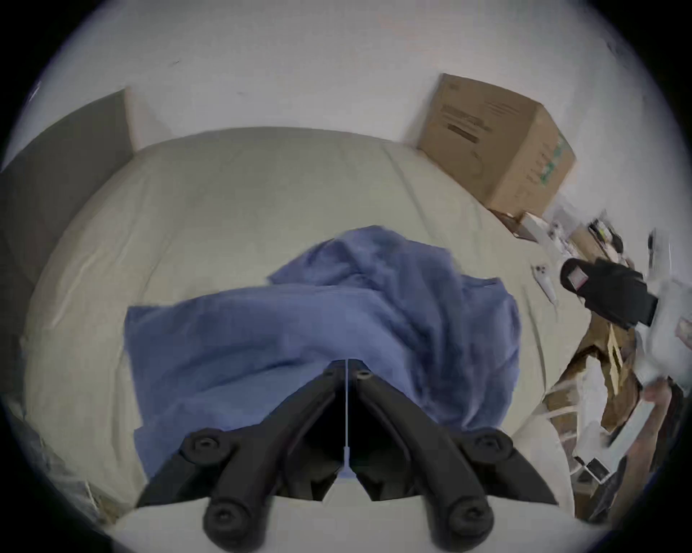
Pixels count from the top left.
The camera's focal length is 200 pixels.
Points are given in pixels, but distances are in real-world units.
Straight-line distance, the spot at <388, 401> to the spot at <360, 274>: 192mm.
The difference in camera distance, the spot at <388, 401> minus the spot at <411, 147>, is -865mm.
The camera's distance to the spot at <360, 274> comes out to 254mm.
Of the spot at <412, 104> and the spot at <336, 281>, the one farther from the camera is the spot at <412, 104>.
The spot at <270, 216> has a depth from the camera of 324mm.
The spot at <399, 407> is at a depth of 65mm.
